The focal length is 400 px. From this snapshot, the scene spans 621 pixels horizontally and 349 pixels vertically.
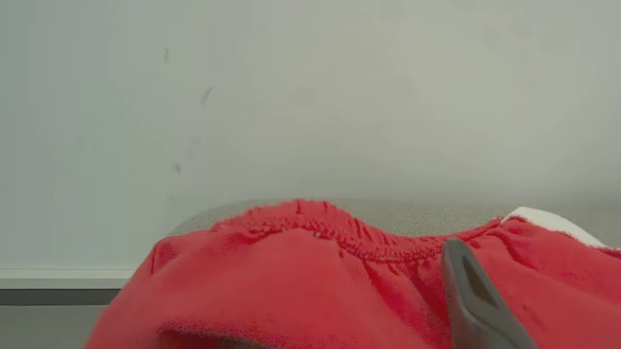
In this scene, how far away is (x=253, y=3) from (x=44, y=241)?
0.372 meters

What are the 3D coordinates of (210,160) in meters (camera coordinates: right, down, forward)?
(-0.101, -0.013, 0.442)

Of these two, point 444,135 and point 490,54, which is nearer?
point 490,54

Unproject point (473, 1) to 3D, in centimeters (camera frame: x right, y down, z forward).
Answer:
(14.0, -15.0, 34.3)

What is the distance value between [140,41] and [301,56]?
13.1 centimetres

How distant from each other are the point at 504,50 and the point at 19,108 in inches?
17.45

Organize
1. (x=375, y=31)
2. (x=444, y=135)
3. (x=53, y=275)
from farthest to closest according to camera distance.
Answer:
(x=53, y=275)
(x=444, y=135)
(x=375, y=31)

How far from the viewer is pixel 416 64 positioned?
37.7cm

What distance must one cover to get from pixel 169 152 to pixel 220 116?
6.8cm

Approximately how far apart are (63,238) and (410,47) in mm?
441

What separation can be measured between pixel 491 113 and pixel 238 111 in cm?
25.6

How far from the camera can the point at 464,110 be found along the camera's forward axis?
404mm

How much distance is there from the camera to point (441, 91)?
392 millimetres

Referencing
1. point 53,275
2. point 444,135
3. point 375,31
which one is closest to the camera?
point 375,31

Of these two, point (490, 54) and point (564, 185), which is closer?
point (490, 54)

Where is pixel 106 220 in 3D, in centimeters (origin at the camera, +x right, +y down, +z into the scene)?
(-22.7, 5.4, 48.9)

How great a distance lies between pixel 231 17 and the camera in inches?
14.17

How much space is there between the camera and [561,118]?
405mm

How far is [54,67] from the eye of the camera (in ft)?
1.270

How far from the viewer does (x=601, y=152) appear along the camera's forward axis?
429 mm

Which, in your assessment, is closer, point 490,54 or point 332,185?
point 490,54

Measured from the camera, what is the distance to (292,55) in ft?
1.236

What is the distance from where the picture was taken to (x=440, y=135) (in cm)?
42.2
